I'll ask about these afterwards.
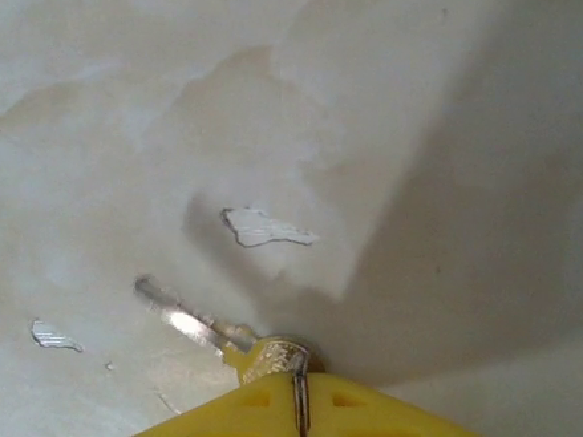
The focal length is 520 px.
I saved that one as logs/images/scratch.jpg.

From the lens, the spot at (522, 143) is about eight centimetres away.
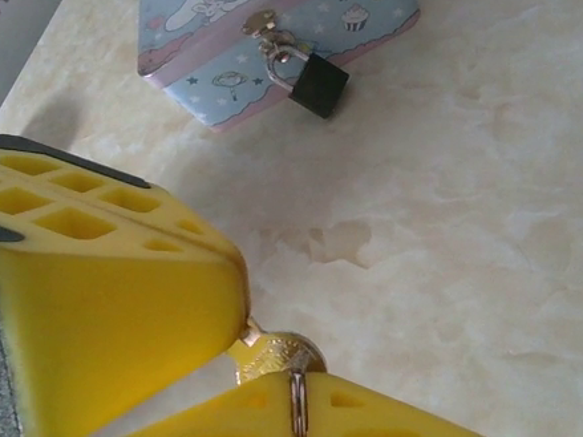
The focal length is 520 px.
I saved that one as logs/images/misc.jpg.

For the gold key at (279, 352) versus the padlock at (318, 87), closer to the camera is the gold key.
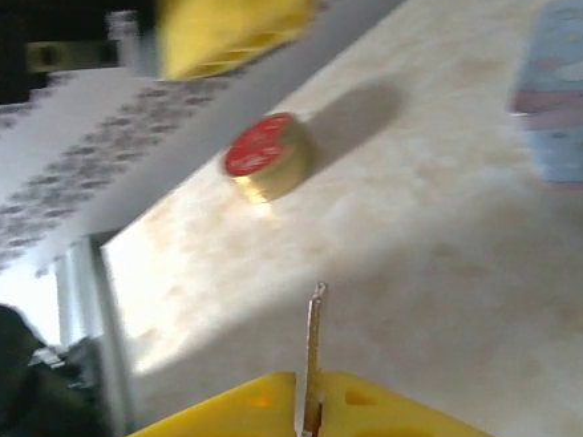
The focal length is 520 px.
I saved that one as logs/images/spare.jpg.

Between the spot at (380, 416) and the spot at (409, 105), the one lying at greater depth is the spot at (409, 105).
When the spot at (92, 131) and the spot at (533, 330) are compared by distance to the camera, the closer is the spot at (533, 330).
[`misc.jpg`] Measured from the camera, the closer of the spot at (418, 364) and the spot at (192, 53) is the spot at (418, 364).
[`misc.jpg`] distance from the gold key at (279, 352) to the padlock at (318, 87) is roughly twenty-five centimetres
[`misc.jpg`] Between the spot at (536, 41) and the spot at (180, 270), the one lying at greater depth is the spot at (536, 41).
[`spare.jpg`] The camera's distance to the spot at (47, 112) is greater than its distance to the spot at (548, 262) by thirty centimetres.
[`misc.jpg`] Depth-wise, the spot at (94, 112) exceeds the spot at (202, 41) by eighteen centimetres.
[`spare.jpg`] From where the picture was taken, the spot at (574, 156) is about thirty-three centimetres away.
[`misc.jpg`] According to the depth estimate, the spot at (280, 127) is thirty-five centimetres from the camera.
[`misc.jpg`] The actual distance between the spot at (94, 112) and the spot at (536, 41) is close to thirty-nine centimetres.
